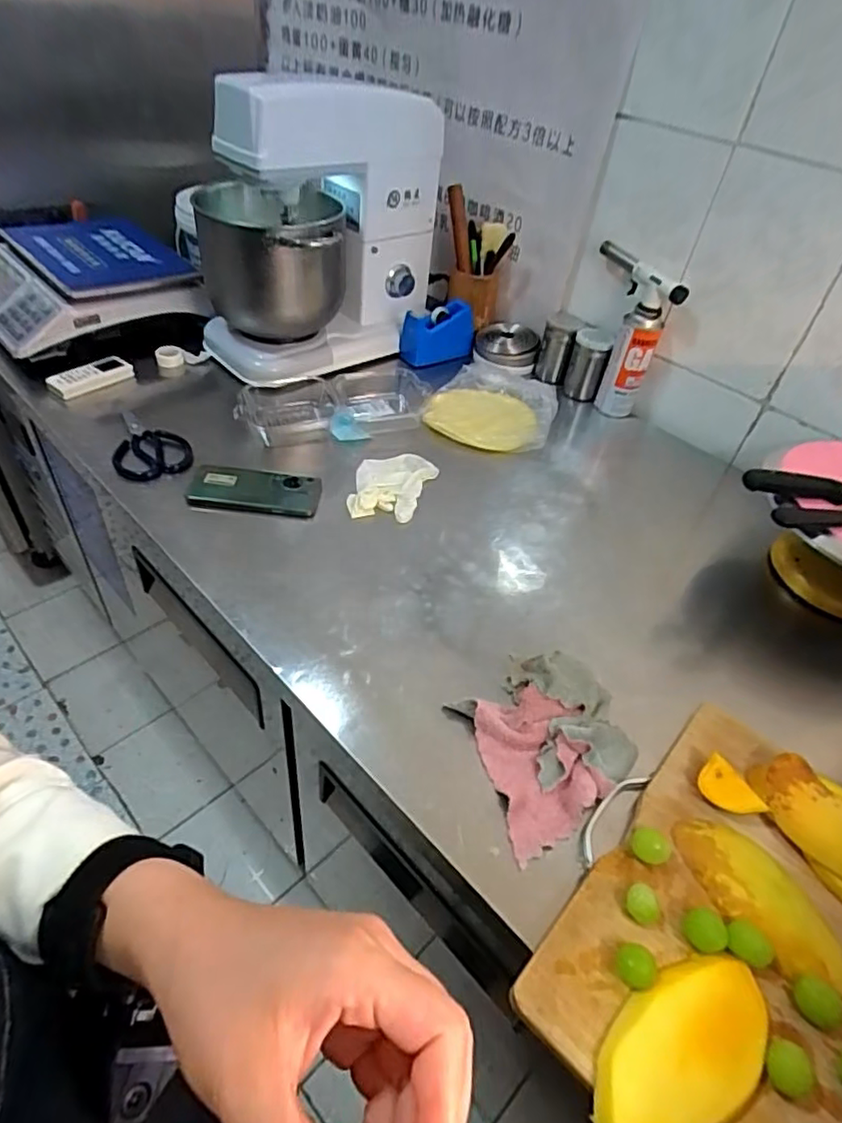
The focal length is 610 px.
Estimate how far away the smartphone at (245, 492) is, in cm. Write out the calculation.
Edges: (189, 485), (320, 499)
Real size across the line of sight ≈ 17.7 cm
Size in pixels = √((320 − 189)² + (499 − 485)²) = 132 px
Depth = focal length × real size ÷ size in pixels = 610 × 17.7 ÷ 132 = 81.8 cm
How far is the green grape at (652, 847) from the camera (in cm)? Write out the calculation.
Edges: (629, 846), (671, 847)
Real size across the line of sight ≈ 3.5 cm
Size in pixels = √((671 − 629)² + (847 − 846)²) = 42 px
Depth = focal length × real size ÷ size in pixels = 610 × 3.5 ÷ 42 = 50.8 cm
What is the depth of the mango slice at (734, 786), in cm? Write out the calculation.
Edges: (707, 758), (766, 812)
Real size across the line of sight ≈ 7.2 cm
Size in pixels = √((766 − 707)² + (812 − 758)²) = 80 px
Depth = focal length × real size ÷ size in pixels = 610 × 7.2 ÷ 80 = 54.9 cm
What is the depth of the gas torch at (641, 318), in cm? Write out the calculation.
Edges: (617, 245), (613, 418)
Real size across the line of sight ≈ 29.1 cm
Size in pixels = √((617 − 613)² + (418 − 245)²) = 173 px
Depth = focal length × real size ÷ size in pixels = 610 × 29.1 ÷ 173 = 102.6 cm
